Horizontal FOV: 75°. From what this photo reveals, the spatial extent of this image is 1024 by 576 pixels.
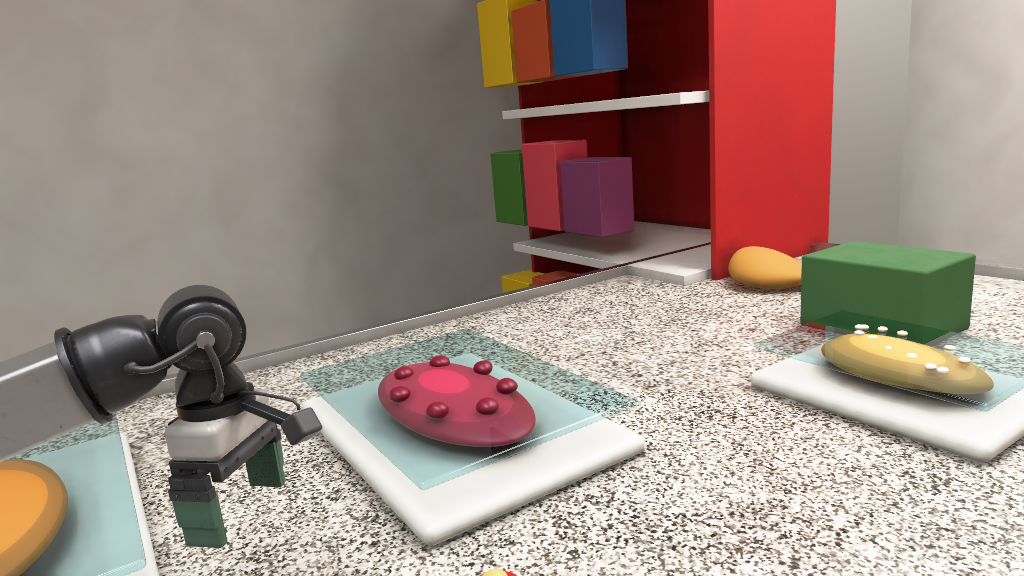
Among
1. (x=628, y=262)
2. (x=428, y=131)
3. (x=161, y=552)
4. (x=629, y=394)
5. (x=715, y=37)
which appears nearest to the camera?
(x=161, y=552)

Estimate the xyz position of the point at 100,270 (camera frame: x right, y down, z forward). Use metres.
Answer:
(-1.815, -0.077, 2.956)

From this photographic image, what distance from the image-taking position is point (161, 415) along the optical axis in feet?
4.264

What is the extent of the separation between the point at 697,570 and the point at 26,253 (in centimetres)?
307.2

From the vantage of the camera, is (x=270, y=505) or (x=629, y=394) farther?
(x=629, y=394)

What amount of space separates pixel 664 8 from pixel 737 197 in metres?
0.994

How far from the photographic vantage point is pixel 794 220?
209.1 cm

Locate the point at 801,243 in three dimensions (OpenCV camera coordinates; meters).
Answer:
(0.921, -0.141, 2.131)

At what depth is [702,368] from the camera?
51.31 inches

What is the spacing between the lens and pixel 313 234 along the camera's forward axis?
11.316ft

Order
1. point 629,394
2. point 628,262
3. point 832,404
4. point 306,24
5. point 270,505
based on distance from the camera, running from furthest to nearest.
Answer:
point 306,24, point 628,262, point 629,394, point 832,404, point 270,505

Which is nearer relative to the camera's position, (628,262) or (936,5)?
(628,262)

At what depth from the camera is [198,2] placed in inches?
118.05

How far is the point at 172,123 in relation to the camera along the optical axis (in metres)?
3.018

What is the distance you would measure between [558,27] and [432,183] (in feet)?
5.864

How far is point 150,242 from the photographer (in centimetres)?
304.6

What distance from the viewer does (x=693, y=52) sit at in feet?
8.041

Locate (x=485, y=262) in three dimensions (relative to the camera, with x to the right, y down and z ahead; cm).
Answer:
(-16.0, -15.4, 405.0)

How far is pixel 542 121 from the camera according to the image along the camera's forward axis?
8.583 feet

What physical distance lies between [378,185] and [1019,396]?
120.71 inches

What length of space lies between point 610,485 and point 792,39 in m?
1.580

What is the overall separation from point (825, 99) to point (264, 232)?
2539 millimetres

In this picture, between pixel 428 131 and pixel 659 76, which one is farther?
pixel 428 131
